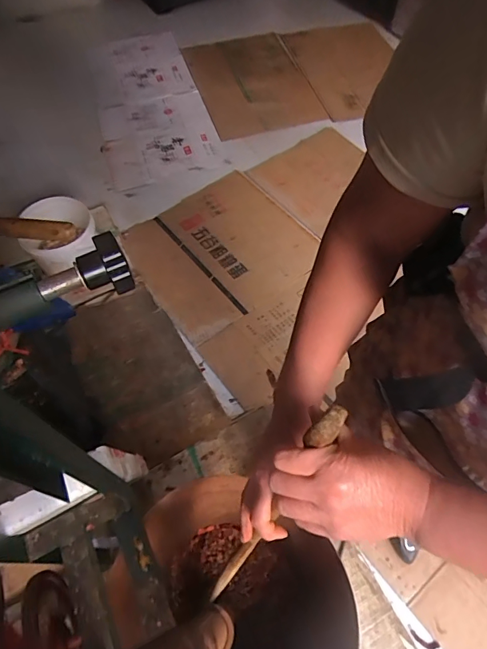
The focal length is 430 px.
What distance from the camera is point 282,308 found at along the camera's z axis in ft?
4.72

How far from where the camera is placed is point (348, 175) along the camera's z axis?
173.0 centimetres

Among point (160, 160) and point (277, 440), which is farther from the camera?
point (160, 160)

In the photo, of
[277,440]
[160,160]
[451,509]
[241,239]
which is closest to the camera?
[451,509]

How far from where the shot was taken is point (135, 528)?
0.70 meters

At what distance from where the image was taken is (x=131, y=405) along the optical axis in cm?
128.5

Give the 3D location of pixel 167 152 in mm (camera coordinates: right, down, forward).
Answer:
(-325, -731, 1831)

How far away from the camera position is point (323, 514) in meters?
0.34

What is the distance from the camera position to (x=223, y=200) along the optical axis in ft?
5.53

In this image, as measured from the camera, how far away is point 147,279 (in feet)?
4.93

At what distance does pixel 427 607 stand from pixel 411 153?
45.47 inches

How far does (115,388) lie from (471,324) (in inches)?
46.17

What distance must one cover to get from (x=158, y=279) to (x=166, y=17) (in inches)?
69.57

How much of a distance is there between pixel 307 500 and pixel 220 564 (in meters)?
0.66

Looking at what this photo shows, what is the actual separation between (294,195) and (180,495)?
4.179 feet

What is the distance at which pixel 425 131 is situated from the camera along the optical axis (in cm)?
24.6

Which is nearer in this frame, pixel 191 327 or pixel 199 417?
pixel 199 417

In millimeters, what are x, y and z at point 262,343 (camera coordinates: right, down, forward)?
(60, 60, 1381)

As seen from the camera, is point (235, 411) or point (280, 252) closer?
point (235, 411)

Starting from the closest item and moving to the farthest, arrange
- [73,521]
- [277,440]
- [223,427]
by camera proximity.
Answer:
[277,440]
[73,521]
[223,427]

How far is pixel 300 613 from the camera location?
0.85 m

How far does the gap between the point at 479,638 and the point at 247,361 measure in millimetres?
901

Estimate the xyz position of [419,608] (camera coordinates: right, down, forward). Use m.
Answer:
(0.423, 0.683, 1.035)
